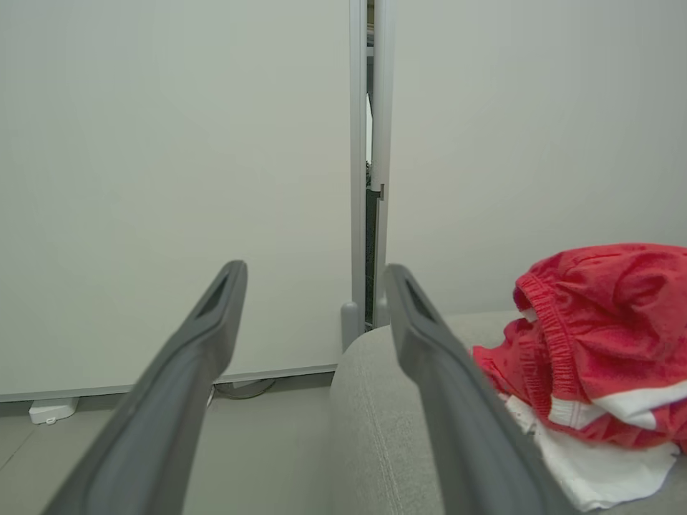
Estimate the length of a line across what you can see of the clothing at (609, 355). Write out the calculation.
Real size ≈ 14.2 cm
Opposite edges: (609, 245), (609, 442)
Size in pixels = 442 - 245 = 197 px
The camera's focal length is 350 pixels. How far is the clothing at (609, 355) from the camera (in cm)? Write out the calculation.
Distance from the camera = focal length · real size / size in pixels = 350 · 14.2 / 197 = 25.2 cm
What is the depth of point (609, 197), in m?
0.759
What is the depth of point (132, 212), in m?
0.676
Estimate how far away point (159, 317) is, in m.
0.757
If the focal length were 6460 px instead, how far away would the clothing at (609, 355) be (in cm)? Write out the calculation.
Distance from the camera = focal length · real size / size in pixels = 6460 · 14.2 / 197 = 465.6 cm
